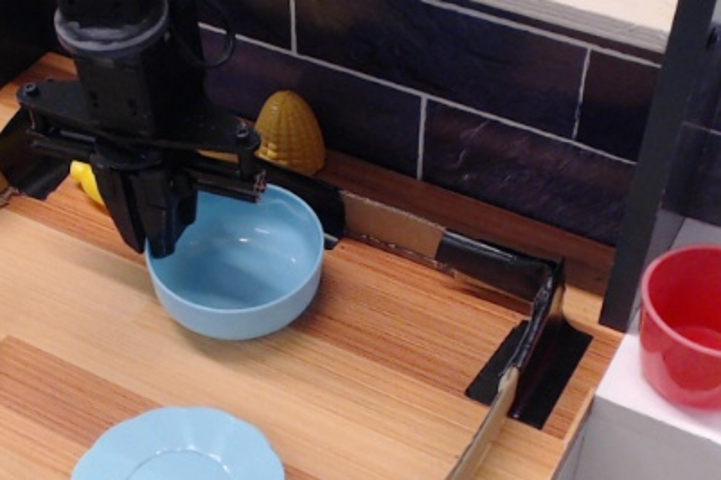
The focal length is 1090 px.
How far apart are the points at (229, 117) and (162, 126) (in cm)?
2.5
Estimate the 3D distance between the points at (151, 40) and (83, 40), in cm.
2.3
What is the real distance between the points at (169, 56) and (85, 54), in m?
0.038
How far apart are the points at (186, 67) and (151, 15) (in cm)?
3.8
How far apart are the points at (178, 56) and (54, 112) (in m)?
0.055
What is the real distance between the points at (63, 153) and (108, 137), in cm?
4.0
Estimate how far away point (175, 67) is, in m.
0.408
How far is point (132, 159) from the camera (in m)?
0.430
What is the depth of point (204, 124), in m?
0.410
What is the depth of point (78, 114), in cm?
42.0
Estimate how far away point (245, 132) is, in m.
0.406
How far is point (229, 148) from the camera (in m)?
0.402
